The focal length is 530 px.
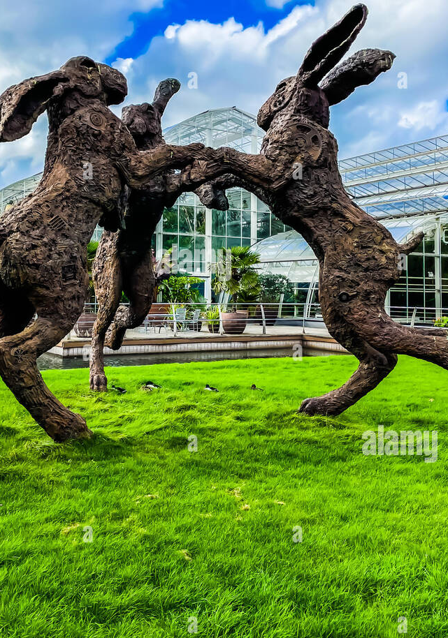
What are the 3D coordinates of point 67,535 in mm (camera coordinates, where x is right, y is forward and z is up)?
(-773, 2637, -1065)

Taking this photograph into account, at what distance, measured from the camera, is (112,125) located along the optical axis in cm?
393

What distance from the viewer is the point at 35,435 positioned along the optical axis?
4.29 meters

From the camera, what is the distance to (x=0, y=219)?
3558 mm

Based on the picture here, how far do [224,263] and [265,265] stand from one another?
429cm

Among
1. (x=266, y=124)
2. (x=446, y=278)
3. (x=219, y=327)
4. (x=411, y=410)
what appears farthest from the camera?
(x=446, y=278)

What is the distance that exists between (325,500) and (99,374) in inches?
142

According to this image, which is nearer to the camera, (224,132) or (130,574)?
(130,574)

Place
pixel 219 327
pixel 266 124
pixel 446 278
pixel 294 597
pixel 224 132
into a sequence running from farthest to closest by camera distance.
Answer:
pixel 224 132
pixel 446 278
pixel 219 327
pixel 266 124
pixel 294 597

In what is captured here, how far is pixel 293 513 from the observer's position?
3024 millimetres

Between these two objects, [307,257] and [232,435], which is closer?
[232,435]

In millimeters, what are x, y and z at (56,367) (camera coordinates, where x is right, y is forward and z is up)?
(-3356, 10529, -959)

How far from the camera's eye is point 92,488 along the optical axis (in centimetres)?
325

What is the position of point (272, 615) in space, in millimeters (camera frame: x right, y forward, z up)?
(177, 2038, -1094)

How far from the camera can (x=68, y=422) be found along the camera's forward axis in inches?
154

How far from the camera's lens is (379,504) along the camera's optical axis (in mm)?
3211

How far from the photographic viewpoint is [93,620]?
1.98 m

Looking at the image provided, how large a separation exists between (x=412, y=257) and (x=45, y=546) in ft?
61.4

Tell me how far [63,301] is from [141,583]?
2002 millimetres

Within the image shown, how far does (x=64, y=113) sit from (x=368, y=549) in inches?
135

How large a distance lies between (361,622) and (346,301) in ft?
8.53

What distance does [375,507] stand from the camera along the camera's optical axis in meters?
3.18

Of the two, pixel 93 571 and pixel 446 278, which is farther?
pixel 446 278
